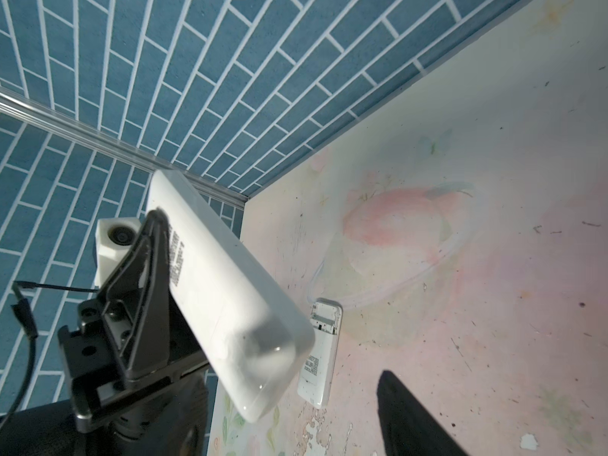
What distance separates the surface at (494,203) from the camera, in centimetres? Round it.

27

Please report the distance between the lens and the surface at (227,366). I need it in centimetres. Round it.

11

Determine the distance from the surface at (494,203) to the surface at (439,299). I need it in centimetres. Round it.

11

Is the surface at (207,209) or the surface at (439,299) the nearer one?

surface at (207,209)

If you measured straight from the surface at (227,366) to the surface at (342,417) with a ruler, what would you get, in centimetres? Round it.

29

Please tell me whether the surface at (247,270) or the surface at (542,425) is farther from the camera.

surface at (542,425)

